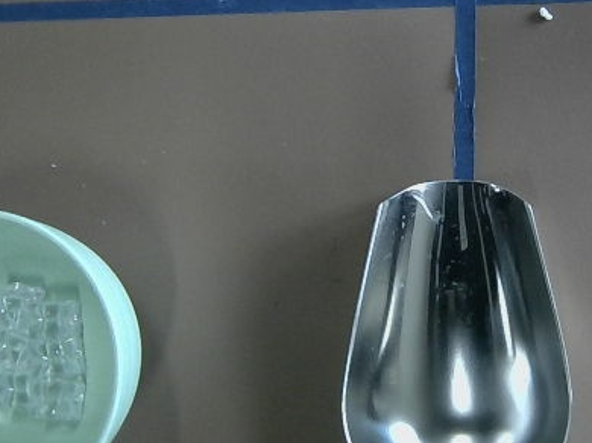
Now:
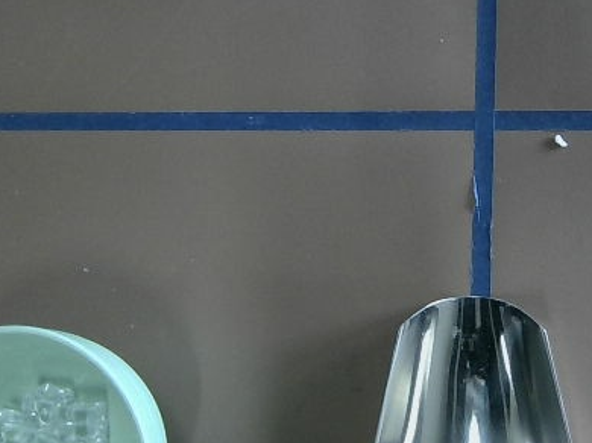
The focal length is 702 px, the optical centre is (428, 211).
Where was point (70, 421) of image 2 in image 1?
[41, 317]
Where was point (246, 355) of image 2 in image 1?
[222, 248]
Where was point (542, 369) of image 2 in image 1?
[528, 249]
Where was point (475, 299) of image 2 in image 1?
[458, 183]
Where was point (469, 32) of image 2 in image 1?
out of view
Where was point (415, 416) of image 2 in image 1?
[395, 303]
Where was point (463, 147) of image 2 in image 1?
[444, 25]
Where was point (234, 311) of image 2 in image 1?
[208, 203]
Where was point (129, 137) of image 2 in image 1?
[95, 25]
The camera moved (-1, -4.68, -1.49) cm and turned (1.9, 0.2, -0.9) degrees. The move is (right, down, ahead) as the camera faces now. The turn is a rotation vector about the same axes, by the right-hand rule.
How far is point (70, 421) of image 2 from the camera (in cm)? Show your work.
Match in image 1: (41, 317)
Lens distortion: small
With the camera's turn undone = (41, 317) rotated by (-1.9, -0.2, 0.9) degrees = (34, 335)
Disparity in y = 335 - 421 = -86 px
Pixels from centre = 335 - 211 = 124 px
Depth = (focal length · move down - pixels from centre · move ahead) / disparity = (702 · (-4.68) - 124 · (-1.49)) / (-86) = (-3285.36 - (-184.76)) / (-86) = -3100.6 / (-86) = 36.1 cm
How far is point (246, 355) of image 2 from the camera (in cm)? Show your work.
Match in image 1: (222, 248)
Lens distortion: small
With the camera's turn undone = (222, 248) rotated by (-1.9, -0.2, 0.9) degrees = (218, 268)
Disparity in y = 268 - 355 = -87 px
Pixels from centre = 268 - 211 = 57 px
Depth = (focal length · move down - pixels from centre · move ahead) / disparity = (702 · (-4.68) - 57 · (-1.49)) / (-87) = (-3285.36 - (-84.93)) / (-87) = -3200.43 / (-87) = 36.8 cm
